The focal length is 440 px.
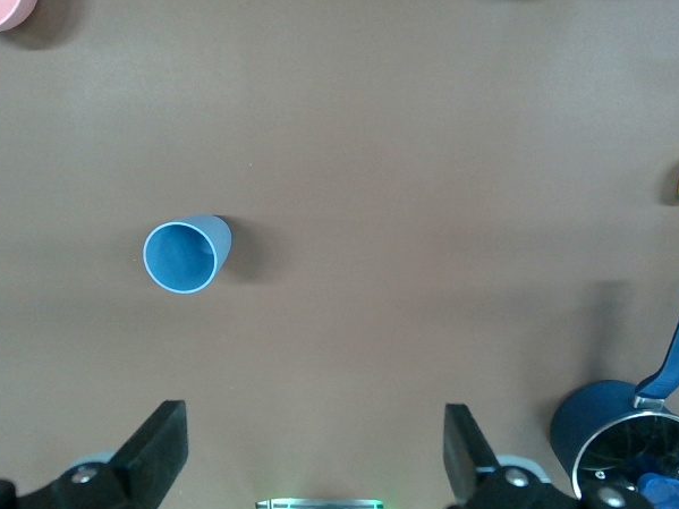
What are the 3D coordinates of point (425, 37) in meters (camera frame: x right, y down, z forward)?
(0.098, -0.246, 0.493)

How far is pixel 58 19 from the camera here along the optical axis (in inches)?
19.77

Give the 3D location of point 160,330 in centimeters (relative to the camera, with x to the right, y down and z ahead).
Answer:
(-24.6, 10.4, 60.6)

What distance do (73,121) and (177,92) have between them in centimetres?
13.5

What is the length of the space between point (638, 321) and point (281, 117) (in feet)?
1.767

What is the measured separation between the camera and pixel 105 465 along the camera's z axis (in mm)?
109

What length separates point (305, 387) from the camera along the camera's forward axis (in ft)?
2.041

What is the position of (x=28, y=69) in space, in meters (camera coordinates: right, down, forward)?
(-0.365, -0.218, 0.519)

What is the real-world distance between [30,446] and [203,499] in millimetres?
272

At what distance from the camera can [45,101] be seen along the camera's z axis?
528mm

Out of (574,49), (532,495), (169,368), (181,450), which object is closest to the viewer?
(532,495)

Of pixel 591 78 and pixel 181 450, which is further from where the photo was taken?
pixel 591 78

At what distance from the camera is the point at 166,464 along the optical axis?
13.4cm

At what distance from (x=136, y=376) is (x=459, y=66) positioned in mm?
594

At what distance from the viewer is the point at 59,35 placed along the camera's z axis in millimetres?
507

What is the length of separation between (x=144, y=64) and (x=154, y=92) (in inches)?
1.28

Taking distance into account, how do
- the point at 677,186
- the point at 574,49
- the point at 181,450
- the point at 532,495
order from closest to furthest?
the point at 532,495, the point at 181,450, the point at 574,49, the point at 677,186

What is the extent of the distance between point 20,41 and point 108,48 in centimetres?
10.0

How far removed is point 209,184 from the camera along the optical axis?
0.548m

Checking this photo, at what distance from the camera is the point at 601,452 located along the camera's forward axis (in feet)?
1.792

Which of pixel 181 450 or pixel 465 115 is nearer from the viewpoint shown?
pixel 181 450

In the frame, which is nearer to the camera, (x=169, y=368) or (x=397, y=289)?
(x=397, y=289)

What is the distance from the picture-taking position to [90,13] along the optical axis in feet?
1.637
